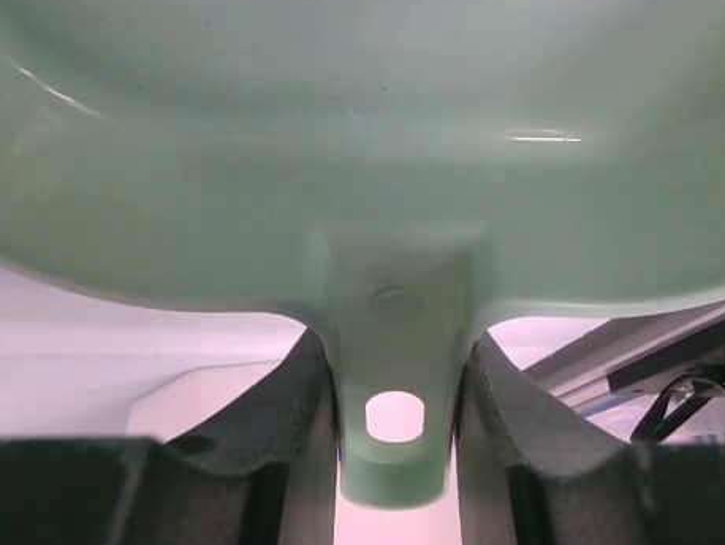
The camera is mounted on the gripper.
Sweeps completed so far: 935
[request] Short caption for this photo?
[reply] Gripper holding a green plastic item
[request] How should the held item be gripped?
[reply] Grip it firmly by the narrow handle with the hole, keeping it level so it doesn't twist.
[request] What depth does the camera see the spot at pixel (195, 447) at?
[reply] 7.7 centimetres
[request] how far away is the dustpan at (404, 43) from the camera in this shot
[reply] 9.5 centimetres
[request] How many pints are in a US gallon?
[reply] There are 8 US pints in a US gallon.
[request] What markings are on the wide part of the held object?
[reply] It has a few tiny dark specks and some shiny highlights on a smooth surface.
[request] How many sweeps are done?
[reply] 935 sweeps have been completed.
